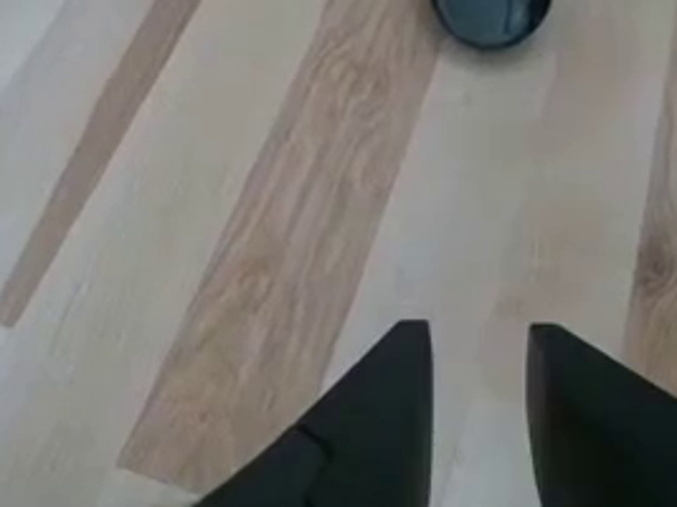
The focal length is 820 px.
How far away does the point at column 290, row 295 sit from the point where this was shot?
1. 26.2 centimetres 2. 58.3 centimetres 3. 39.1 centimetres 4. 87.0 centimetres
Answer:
1. 26.2 centimetres
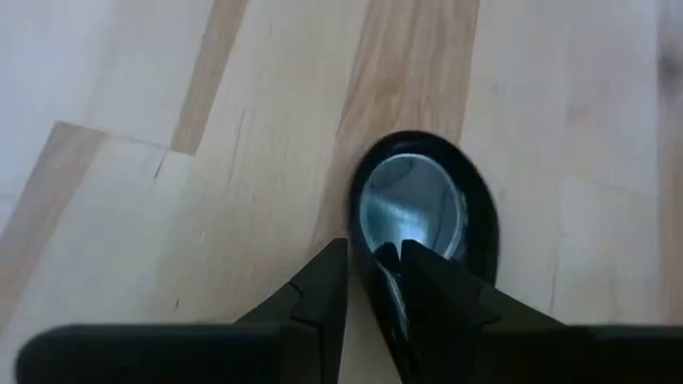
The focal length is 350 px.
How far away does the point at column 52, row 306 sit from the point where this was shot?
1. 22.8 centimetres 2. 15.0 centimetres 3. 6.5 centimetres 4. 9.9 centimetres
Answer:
4. 9.9 centimetres
